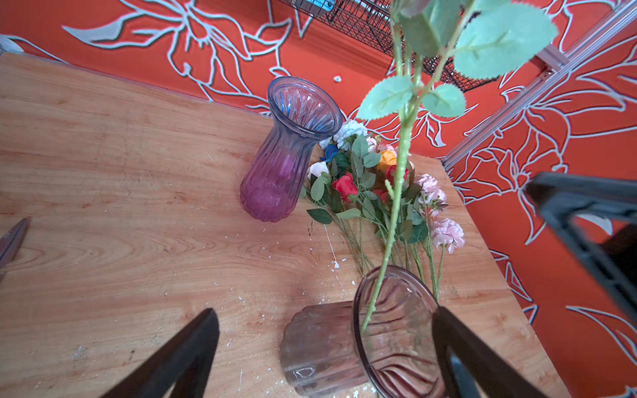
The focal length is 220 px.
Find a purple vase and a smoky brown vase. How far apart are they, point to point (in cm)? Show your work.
Purple vase: pixel (306, 112), depth: about 30.1 cm
Smoky brown vase: pixel (334, 357), depth: about 21.9 cm
Gap in the image plane: about 25.4 cm
Depth gap = 30.1 - 21.9 = 8.2 cm
Total distance = sqrt(gap in the image plane^2 + depth gap^2) = sqrt(25.4^2 + 8.2^2) = 26.7 cm
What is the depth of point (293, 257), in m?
0.402
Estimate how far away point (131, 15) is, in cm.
39.4
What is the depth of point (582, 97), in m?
0.589
